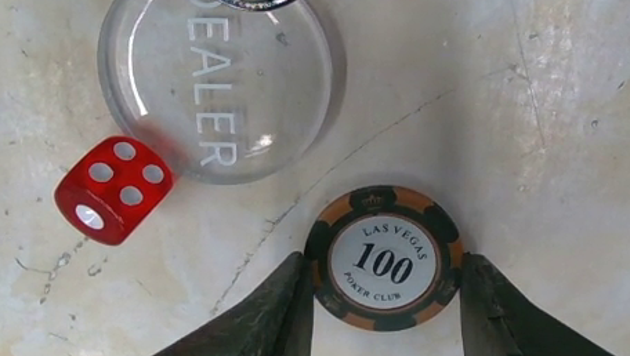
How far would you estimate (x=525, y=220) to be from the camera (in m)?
0.141

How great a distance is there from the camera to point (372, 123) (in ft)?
0.453

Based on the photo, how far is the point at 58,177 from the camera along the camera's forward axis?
0.503ft

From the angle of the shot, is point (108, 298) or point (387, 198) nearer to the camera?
point (387, 198)

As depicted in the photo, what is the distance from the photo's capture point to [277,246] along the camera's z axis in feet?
0.501

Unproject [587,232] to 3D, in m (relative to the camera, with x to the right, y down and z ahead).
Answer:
(0.068, 0.014, 0.140)

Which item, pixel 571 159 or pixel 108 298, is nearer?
pixel 571 159

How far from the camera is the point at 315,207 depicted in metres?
0.148

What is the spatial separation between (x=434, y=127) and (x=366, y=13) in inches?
1.18

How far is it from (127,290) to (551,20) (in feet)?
0.406

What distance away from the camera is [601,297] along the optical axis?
0.146 meters

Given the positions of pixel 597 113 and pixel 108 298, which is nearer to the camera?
pixel 597 113

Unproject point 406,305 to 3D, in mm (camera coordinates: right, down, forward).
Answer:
(23, 32, 149)

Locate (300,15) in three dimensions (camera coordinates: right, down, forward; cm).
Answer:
(-0.3, -3.5, 13.0)

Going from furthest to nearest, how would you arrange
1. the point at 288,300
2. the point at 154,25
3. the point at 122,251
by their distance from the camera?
the point at 122,251, the point at 154,25, the point at 288,300

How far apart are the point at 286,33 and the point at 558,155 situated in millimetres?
68

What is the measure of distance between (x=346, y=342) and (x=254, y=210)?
0.044 metres

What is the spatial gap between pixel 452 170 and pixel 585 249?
0.132 ft

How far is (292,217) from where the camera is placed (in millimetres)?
149

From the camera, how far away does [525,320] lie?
9.4 centimetres

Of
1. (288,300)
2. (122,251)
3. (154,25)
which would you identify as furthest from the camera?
(122,251)

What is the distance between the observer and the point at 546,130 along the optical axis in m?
0.133
